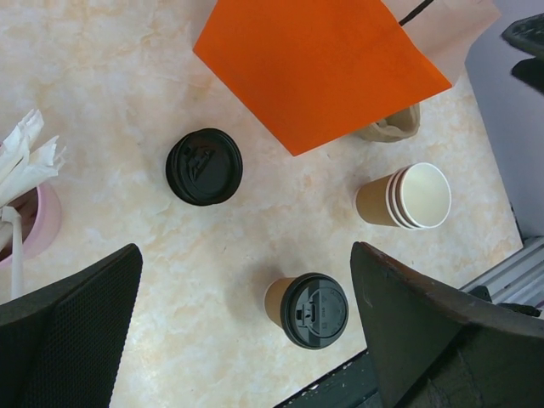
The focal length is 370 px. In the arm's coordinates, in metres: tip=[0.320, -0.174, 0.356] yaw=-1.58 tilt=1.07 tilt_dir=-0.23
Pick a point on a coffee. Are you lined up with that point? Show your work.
Coffee: at (308, 308)
Going straight down, the gripper lands at: (148, 258)
Gap right in the image ≈ 0.173 m
Gap up in the image ≈ -0.057 m
Image right, in the arm's axes = (cos(yaw), sin(yaw)) = (cos(-1.58), sin(-1.58)) = (-0.009, -1.000)
Image up, in the arm's axes = (-sin(yaw), cos(yaw)) = (1.000, -0.009)
Move = gap right × image right + gap up × image up = 0.173 × (-0.009, -1.000) + (-0.057) × (1.000, -0.009) = (-0.059, -0.172) m
New position = tip + move = (0.320, -0.174) + (-0.059, -0.172) = (0.261, -0.346) m
Distance to move = √((-0.059)² + (-0.172)²) = 0.182 m
Lined up (within 0.02 m)? 0.182 ≥ 0.02, so no
